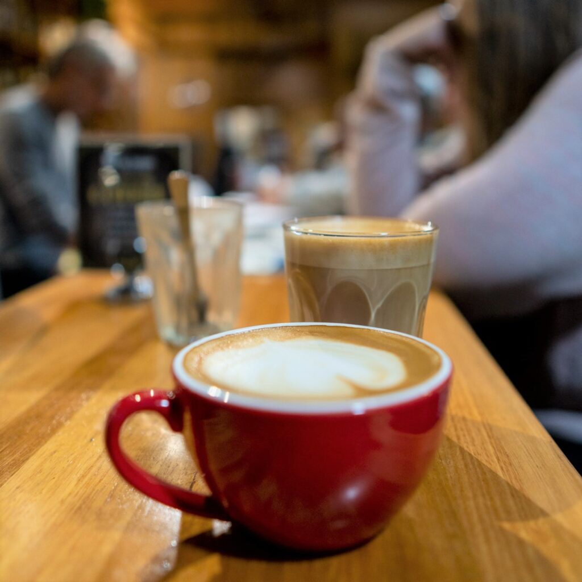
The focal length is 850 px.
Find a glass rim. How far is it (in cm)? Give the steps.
Position in the image: (356, 235)
Endpoints: (283, 225), (437, 229)
Size in pixels = sqrt((437 - 283)**2 + (229 - 225)**2) = 154 px
True size ~ 8.3 cm
Distance from the camera = focal length * true size / size in pixels = 850 * 8.3 / 154 = 45.8 cm
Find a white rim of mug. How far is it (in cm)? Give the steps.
Position in the image: (311, 405)
Endpoints: (174, 374), (444, 382)
Size in pixels = sqrt((444 - 174)**2 + (382 - 374)**2) = 270 px
True size ~ 9.7 cm
Distance from the camera = focal length * true size / size in pixels = 850 * 9.7 / 270 = 30.5 cm
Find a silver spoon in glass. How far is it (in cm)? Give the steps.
Position in the image: (188, 245)
Endpoints: (177, 170), (199, 322)
Size in pixels = sqrt((199 - 177)**2 + (322 - 170)**2) = 154 px
True size ~ 10.3 cm
Distance from the camera = focal length * true size / size in pixels = 850 * 10.3 / 154 = 56.9 cm
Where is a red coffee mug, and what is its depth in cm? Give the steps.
Position in the image: (294, 456)
Endpoints: (108, 451), (432, 456)
Size in pixels = sqrt((432 - 108)**2 + (456 - 451)**2) = 324 px
True size ~ 11.9 cm
Distance from the camera = focal length * true size / size in pixels = 850 * 11.9 / 324 = 31.2 cm
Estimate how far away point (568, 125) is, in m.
0.591
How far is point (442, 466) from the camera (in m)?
0.385
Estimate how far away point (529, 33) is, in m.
0.744
